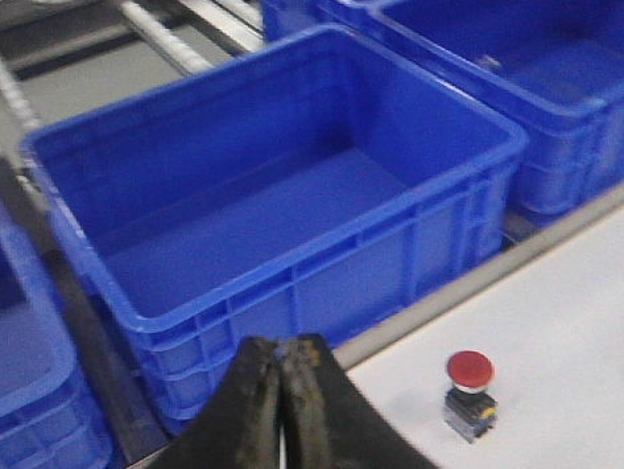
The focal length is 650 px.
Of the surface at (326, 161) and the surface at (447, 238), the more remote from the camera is the surface at (326, 161).
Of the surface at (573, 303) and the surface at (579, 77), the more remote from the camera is the surface at (579, 77).
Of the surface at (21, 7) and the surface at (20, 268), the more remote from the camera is the surface at (21, 7).
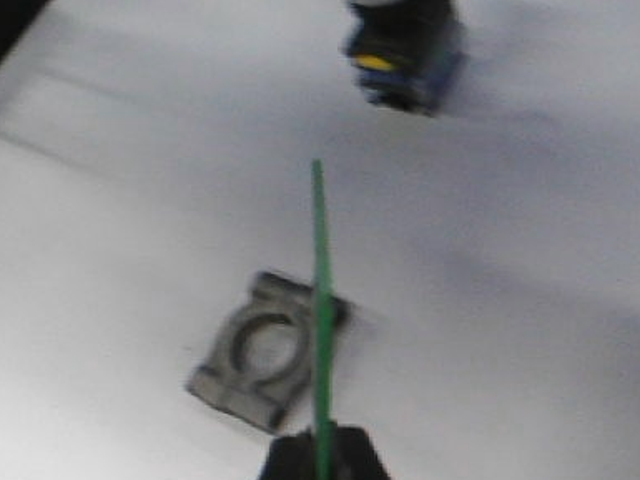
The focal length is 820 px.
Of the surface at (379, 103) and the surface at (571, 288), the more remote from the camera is the surface at (379, 103).
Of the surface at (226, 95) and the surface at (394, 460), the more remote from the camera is the surface at (226, 95).
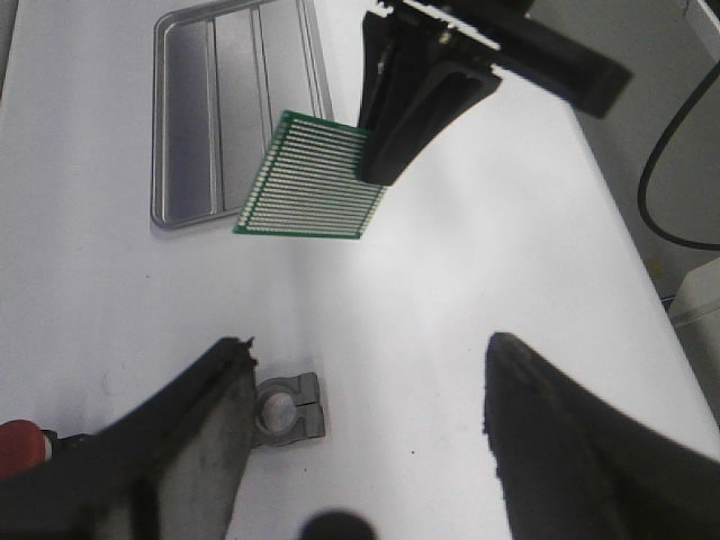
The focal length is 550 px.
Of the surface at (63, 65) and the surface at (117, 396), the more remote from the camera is the surface at (63, 65).
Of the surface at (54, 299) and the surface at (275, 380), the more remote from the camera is the surface at (54, 299).
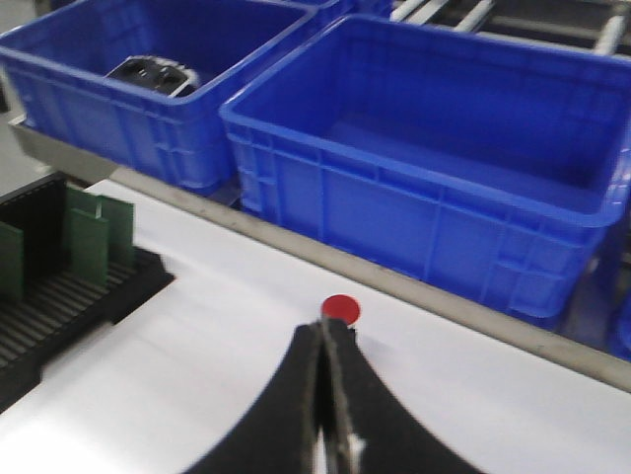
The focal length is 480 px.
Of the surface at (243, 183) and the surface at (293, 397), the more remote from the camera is the surface at (243, 183).
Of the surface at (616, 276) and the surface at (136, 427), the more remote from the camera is the surface at (616, 276).
